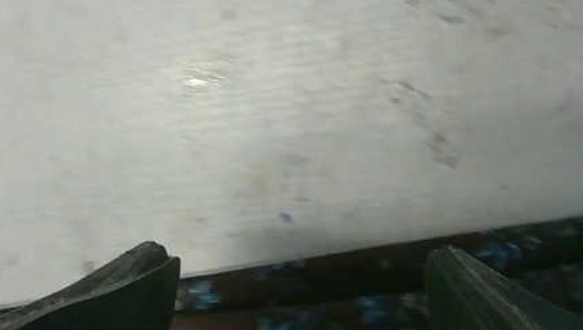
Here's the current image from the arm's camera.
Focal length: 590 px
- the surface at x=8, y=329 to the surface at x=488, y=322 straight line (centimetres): 7.6
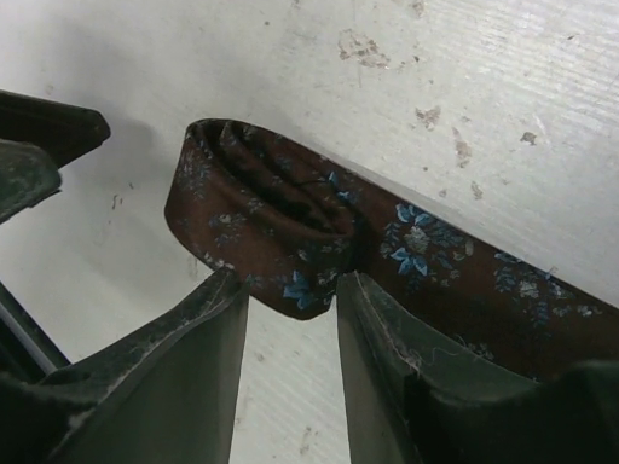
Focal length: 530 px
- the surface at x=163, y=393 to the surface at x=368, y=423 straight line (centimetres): 4.1
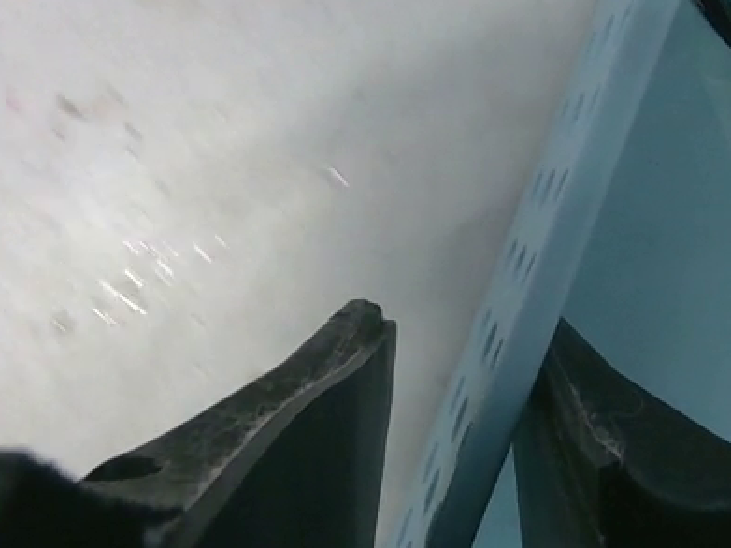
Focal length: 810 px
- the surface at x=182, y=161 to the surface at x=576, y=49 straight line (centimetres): 9.4
